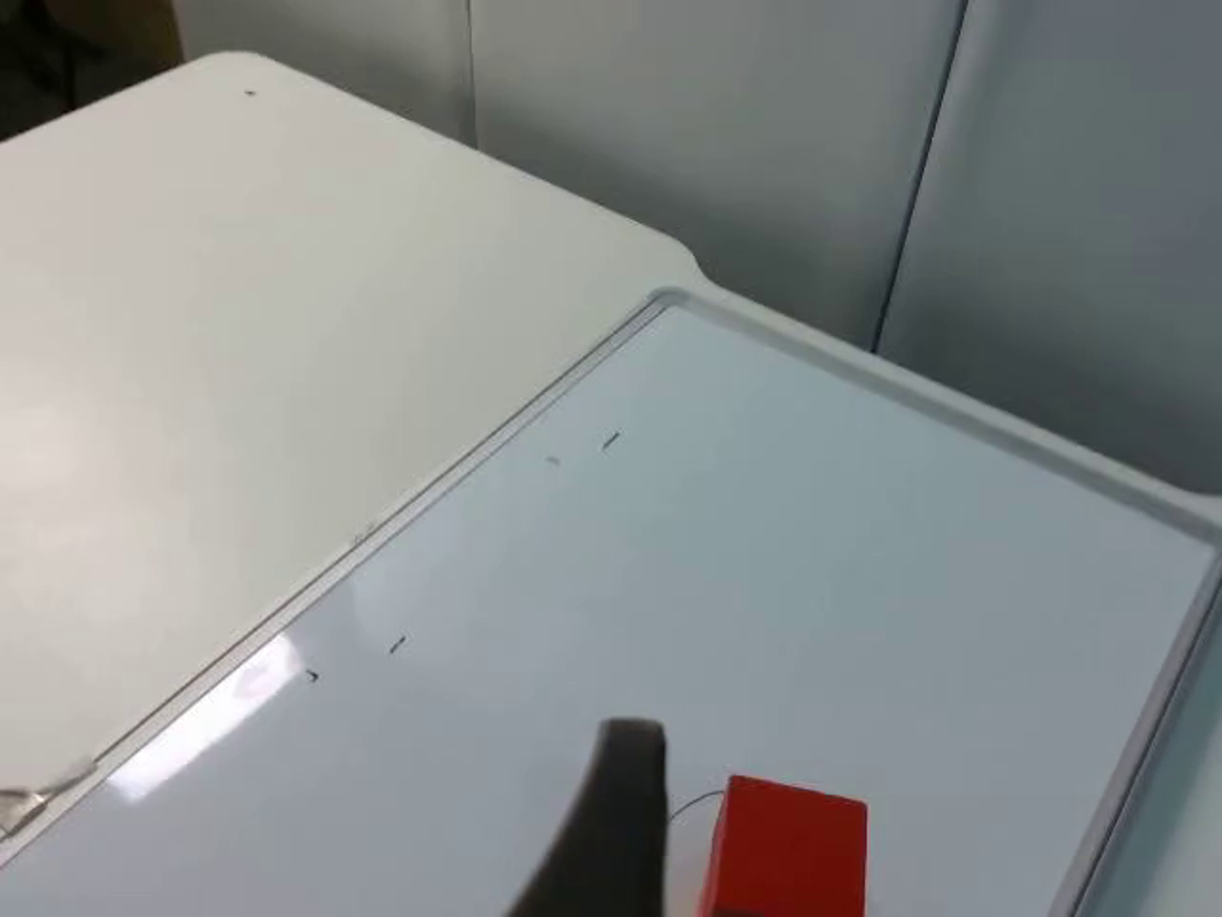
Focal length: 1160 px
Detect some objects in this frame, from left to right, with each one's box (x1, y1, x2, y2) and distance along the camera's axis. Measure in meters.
1. whiteboard: [0, 306, 1216, 917], 0.640 m
2. red block: [701, 776, 867, 917], 0.400 m

